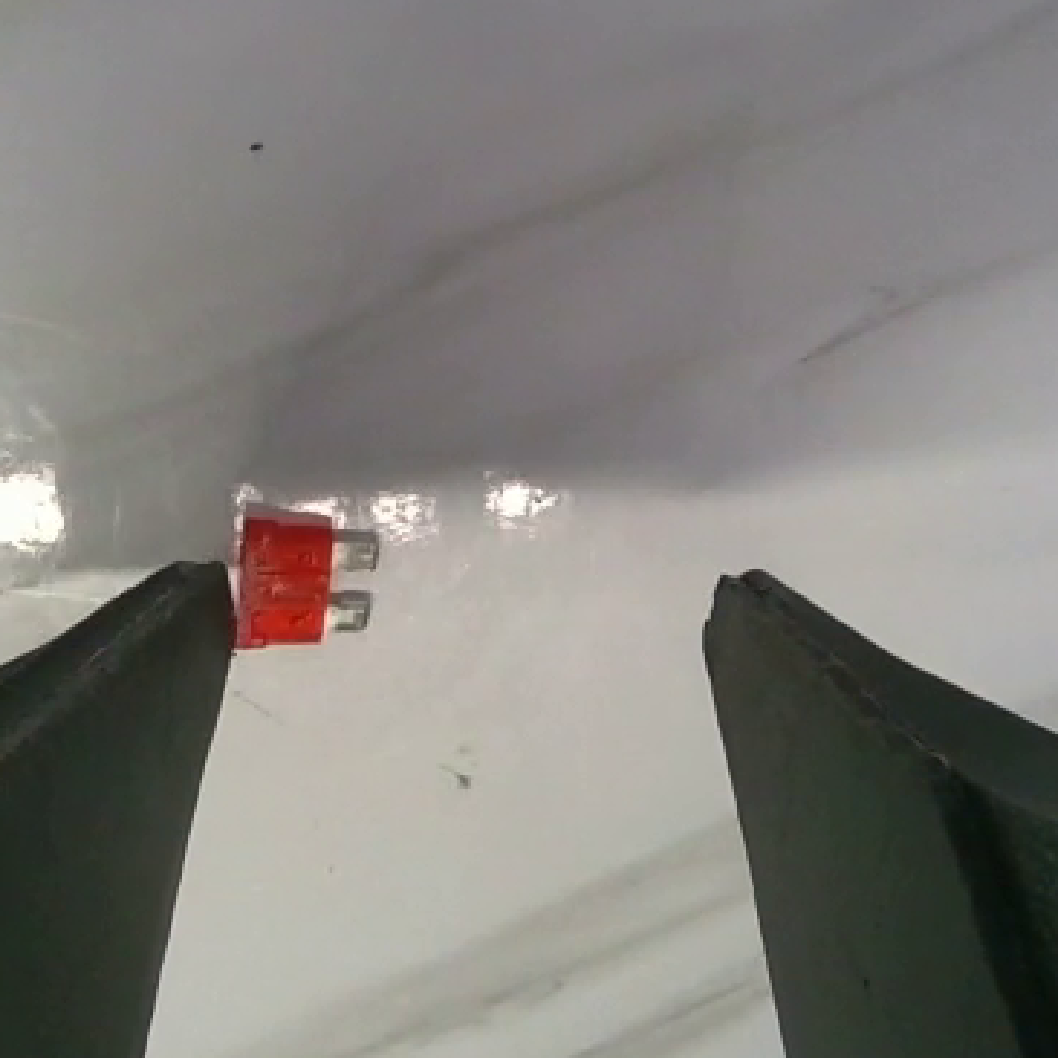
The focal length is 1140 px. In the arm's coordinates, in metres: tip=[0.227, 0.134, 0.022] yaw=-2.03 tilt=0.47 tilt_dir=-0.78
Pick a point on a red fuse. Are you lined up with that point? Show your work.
Red fuse: at (293, 550)
Spot straight below the gripper: (435, 536)
Error right in the picture ≈ -0.020 m
Error up in the picture ≈ 0.001 m
Picture right, in the arm's axes = (cos(yaw), sin(yaw)) = (cos(-2.03), sin(-2.03)) = (-0.443, -0.896)
Picture up, in the arm's axes = (-sin(yaw), cos(yaw)) = (0.896, -0.443)
Move = error right · picture right + error up · picture up = -0.020 · (-0.443, -0.896) + 0.001 · (0.896, -0.443) = (0.010, 0.017) m
Goal = tip + move = (0.227, 0.134) + (0.010, 0.017) = (0.237, 0.151) m
Length of the move = √(0.010² + 0.017²) = 0.01972 m
Lined up (within 0.02 m)? 0.01972 < 0.02, so yes
